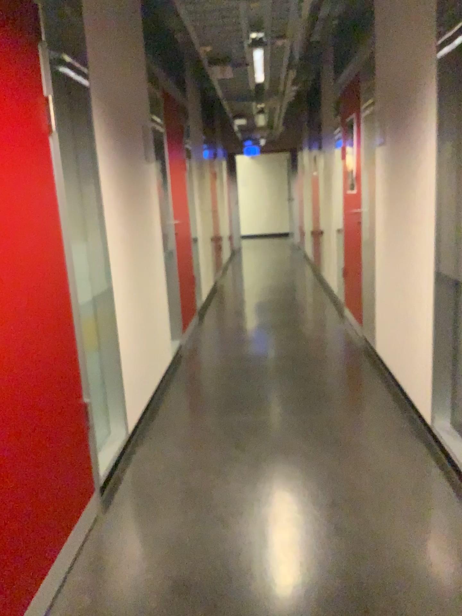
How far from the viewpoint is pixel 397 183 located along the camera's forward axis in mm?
2879

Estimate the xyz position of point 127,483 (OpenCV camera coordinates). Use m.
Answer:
(-0.46, 0.82, 2.33)

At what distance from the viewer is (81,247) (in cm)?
233

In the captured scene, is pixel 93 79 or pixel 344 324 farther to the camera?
pixel 344 324

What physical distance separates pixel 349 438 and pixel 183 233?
2497mm

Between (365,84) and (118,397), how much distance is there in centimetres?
276

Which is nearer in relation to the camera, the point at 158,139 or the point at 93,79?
the point at 93,79

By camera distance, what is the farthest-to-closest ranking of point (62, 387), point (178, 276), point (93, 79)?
1. point (178, 276)
2. point (93, 79)
3. point (62, 387)

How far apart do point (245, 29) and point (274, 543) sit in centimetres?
321

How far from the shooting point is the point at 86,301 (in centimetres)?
239

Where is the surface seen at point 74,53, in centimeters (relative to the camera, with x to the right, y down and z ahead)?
(-65, -105, 219)

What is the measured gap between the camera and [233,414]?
2.99 meters

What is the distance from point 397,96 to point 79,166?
171 centimetres

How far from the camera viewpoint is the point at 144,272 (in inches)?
124

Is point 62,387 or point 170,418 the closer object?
point 62,387

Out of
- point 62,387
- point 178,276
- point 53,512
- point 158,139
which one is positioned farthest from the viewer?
point 178,276

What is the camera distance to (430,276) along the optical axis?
2314 mm

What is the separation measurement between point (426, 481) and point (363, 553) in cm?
56

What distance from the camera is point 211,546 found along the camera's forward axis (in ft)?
6.20

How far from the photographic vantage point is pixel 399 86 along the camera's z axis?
2727 mm

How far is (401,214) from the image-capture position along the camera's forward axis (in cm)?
280

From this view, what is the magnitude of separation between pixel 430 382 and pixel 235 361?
5.62ft

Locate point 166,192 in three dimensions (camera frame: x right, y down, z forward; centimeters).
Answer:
(-50, -86, 410)
